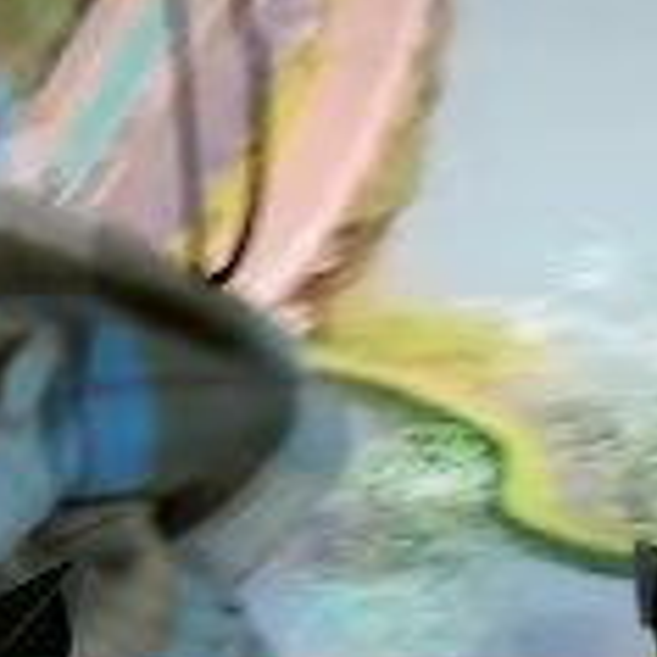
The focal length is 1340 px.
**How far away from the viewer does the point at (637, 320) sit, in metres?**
0.425 metres

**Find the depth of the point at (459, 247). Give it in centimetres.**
44.3 centimetres

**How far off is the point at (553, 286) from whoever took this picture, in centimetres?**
43.2 centimetres

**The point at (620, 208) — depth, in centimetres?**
43.5 centimetres

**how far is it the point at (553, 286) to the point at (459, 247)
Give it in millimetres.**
34 millimetres

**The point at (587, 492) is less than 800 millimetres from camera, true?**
yes

